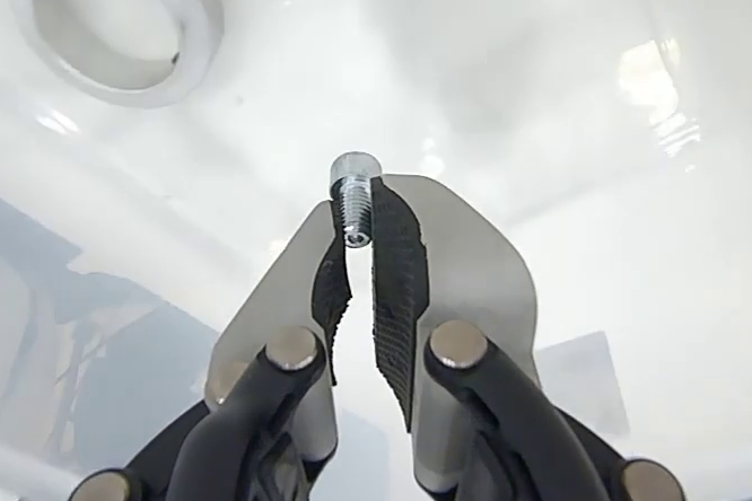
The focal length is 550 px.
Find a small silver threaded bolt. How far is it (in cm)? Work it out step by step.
Pixel: (356, 198)
Edges: (355, 152), (355, 249)
Apparent size = 249 - 152 = 97 px
Real size: about 2.3 cm
Depth = focal length * real size / apparent size = 550 * 2.3 / 97 = 13.0 cm
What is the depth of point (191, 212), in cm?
19.9
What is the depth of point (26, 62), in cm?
15.7
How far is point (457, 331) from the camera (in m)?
0.090
